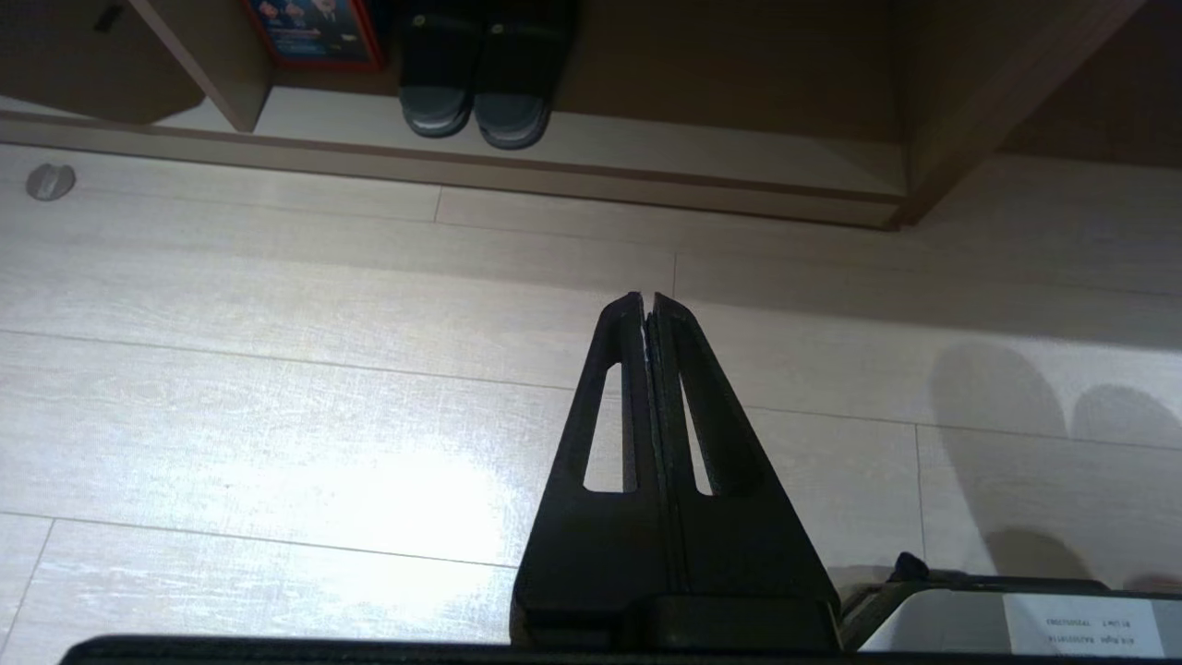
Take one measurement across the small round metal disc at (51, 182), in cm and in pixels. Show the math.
Actual size ≈ 5.9 cm
Edges: (26, 180), (73, 185)
Size in pixels = √((73 - 26)² + (185 - 180)²) = 47 px
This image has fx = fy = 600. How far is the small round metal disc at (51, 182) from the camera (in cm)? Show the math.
Distance = focal length · actual size / size in pixels = 600 · 5.9 / 47 = 75.3 cm
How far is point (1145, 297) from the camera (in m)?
0.740
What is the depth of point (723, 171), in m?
0.702
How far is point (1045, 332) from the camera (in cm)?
72.4
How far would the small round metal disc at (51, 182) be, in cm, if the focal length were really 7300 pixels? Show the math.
Distance = focal length · actual size / size in pixels = 7300 · 5.9 / 47 = 916.4 cm
